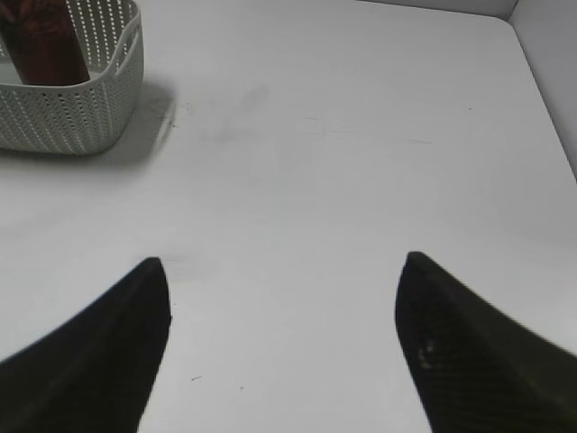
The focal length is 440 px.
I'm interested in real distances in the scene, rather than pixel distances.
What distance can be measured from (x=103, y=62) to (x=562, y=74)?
530 mm

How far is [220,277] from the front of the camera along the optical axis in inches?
14.05

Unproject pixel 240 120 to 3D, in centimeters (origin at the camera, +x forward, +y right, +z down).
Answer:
(48.4, -5.5, -8.7)

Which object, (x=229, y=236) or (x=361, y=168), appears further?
(x=361, y=168)

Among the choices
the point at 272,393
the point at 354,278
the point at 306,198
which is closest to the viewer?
the point at 272,393

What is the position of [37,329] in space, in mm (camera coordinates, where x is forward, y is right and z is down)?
(320, -181, 93)

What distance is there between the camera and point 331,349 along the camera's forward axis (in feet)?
1.065

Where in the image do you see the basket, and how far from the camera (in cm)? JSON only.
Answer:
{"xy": [77, 113], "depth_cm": 36.0}

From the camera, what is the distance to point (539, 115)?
527mm

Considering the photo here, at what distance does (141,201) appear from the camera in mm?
402

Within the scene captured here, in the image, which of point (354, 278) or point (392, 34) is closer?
point (354, 278)

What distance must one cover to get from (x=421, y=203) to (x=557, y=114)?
237mm

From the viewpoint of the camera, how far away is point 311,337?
33.0 cm

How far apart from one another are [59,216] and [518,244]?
405 mm

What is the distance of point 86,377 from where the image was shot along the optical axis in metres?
0.071

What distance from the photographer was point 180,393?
0.298 metres

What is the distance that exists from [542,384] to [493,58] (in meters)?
0.627

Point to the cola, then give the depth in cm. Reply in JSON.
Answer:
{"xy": [50, 44], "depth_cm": 38.1}

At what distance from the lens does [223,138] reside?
464 millimetres
